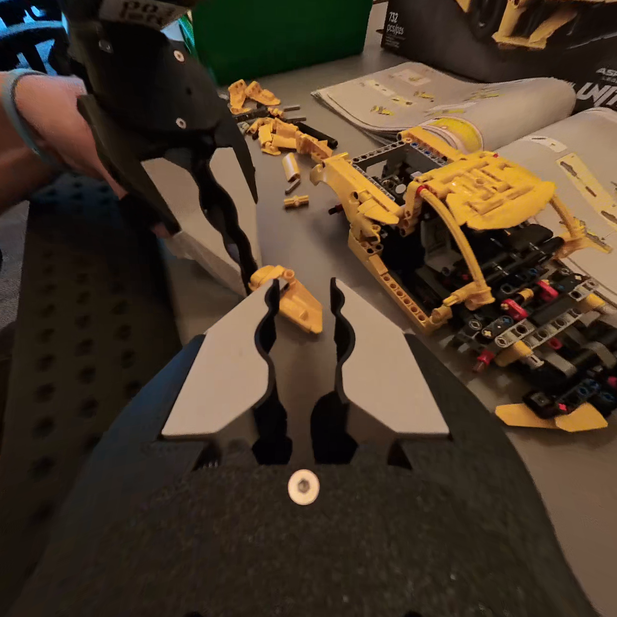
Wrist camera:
> From where the camera sits, does the spot at pixel (143,324) lie nearer than the spot at pixel (131,585)? Write 1 for yes and 0 for no.
0
> Which of the two, the spot at pixel (385,549) or the spot at pixel (19,432), is further from the camera?
spot at pixel (19,432)
> Guess how far the spot at pixel (405,210) is from the lens. In centimeters, please. No need to be exact. Just the number.
18
